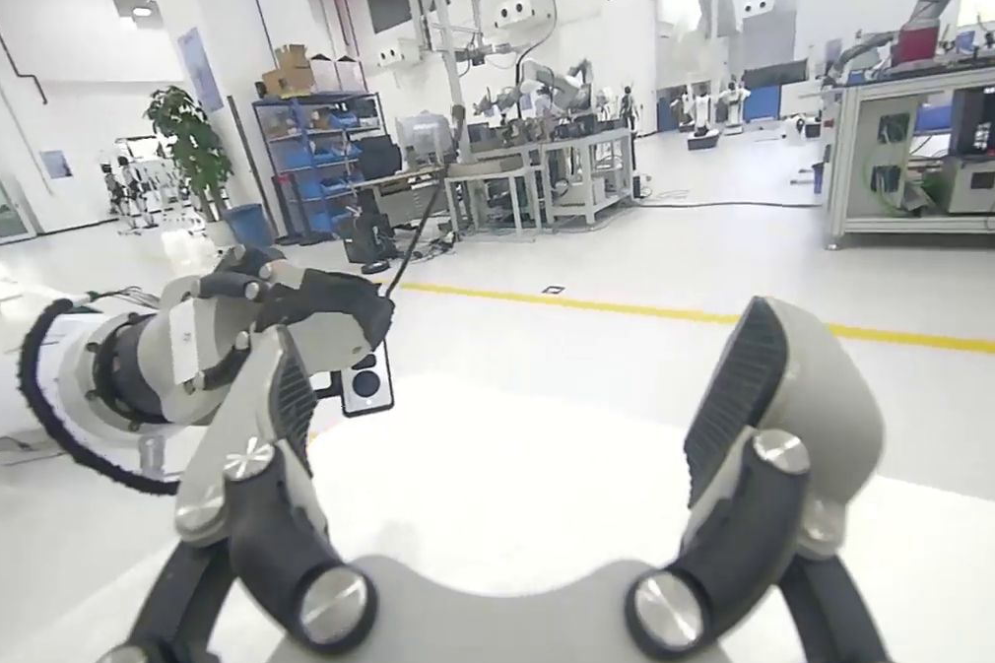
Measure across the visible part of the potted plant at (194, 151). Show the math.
Real size ≈ 53.8 cm
Edge pixels: (175, 163), (219, 137)
Apparent size = √((219 − 175)² + (163 − 137)²) = 51 px
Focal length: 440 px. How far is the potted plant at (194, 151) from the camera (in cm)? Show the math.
Depth = focal length × real size ÷ apparent size = 440 × 53.8 ÷ 51 = 464.2 cm
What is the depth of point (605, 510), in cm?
39.8
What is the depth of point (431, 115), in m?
4.337
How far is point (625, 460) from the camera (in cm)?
45.6
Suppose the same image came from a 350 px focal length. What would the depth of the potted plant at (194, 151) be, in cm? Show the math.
Depth = focal length × real size ÷ apparent size = 350 × 53.8 ÷ 51 = 369.2 cm
